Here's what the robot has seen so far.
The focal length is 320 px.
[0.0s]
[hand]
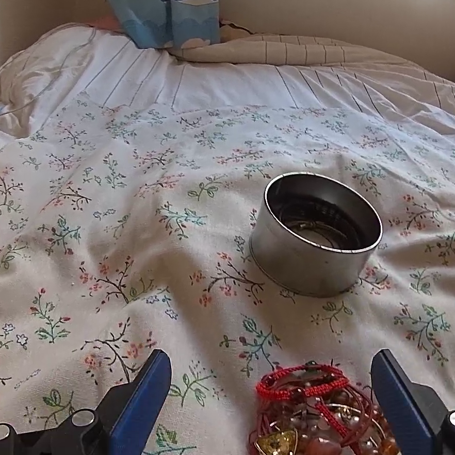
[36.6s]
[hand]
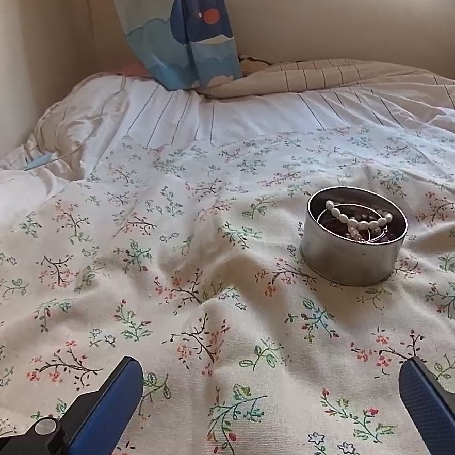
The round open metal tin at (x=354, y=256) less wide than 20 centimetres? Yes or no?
yes

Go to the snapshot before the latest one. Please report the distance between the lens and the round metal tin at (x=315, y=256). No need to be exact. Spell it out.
twenty-one centimetres

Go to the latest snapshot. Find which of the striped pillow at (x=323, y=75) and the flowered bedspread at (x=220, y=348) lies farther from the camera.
the striped pillow

